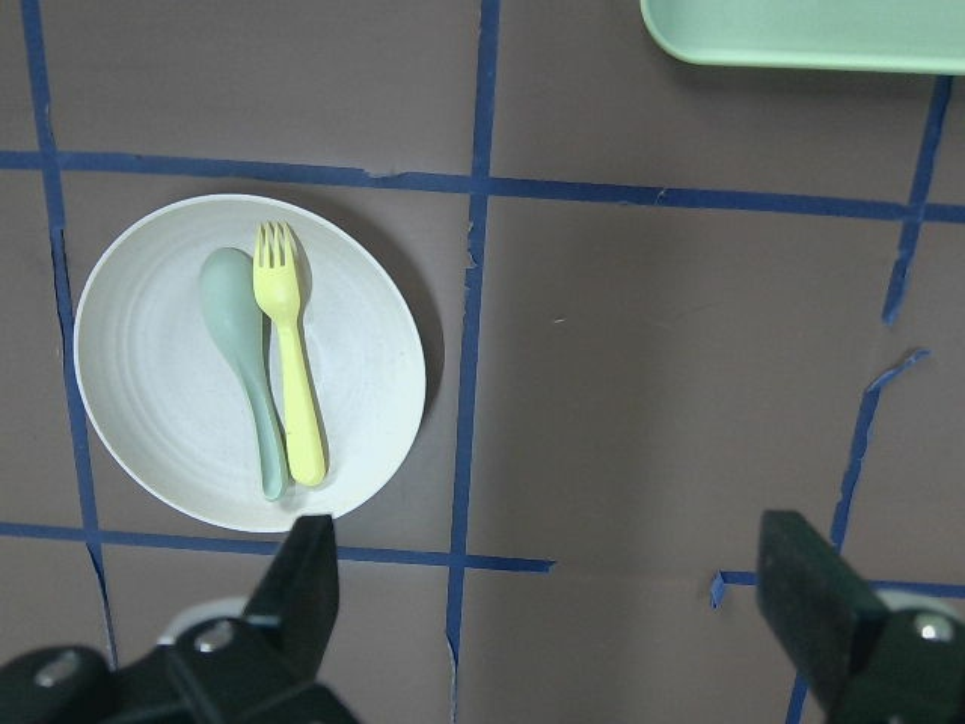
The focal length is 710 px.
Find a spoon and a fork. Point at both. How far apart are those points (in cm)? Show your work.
Spoon: pixel (251, 347), depth ≈ 40.2 cm
Fork: pixel (291, 364), depth ≈ 40.5 cm
Gap across the image ≈ 2.4 cm
Depth gap = 40.5 - 40.2 = 0.3 cm
Total distance = sqrt(gap across the image^2 + depth gap^2) = sqrt(2.4^2 + 0.3^2) = 2.4 cm
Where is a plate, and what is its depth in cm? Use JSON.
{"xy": [153, 376], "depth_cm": 41.6}
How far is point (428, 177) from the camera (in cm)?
38.6
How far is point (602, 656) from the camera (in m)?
0.47
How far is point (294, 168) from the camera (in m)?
0.39
